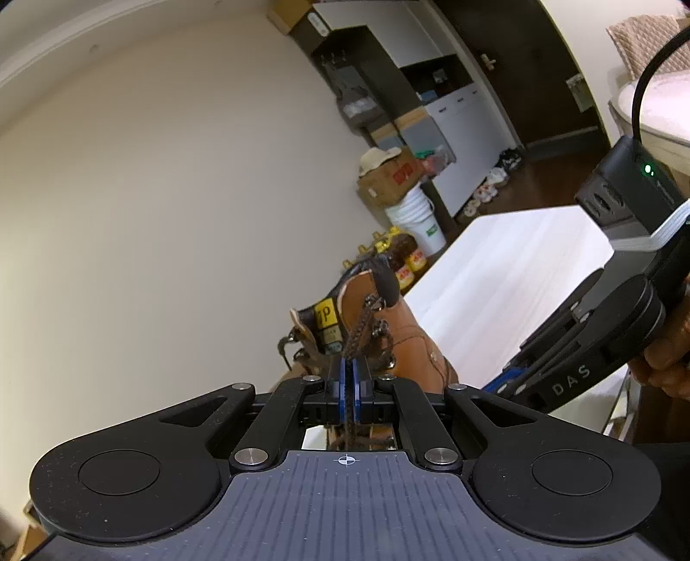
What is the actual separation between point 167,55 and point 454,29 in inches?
104.74

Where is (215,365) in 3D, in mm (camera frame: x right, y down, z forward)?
(-760, 487, 1769)

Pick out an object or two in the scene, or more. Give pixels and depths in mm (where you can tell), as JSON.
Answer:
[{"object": "lace", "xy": [356, 337]}, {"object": "white bucket", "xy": [421, 225], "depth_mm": 2236}, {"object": "cardboard box", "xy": [388, 177], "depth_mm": 2081}]

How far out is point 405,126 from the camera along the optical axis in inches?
92.18

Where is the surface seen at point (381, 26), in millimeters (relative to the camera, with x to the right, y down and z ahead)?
(297, -2074, 2029)

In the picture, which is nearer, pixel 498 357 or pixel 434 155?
pixel 498 357

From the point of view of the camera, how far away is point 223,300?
1.81 metres

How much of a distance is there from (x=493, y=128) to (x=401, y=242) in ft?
5.85

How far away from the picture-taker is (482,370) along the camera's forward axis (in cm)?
40.8

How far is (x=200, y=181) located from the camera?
172.0 centimetres

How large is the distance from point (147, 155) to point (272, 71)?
1074mm

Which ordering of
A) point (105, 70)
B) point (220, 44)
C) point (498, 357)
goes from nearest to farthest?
point (498, 357) < point (105, 70) < point (220, 44)

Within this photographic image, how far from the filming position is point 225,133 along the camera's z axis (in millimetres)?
1788

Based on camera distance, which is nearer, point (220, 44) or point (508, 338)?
point (508, 338)

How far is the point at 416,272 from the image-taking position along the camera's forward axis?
2132 millimetres

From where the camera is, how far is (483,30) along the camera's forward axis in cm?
225.6

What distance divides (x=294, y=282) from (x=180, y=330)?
772mm

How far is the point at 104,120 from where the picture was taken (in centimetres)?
134.4
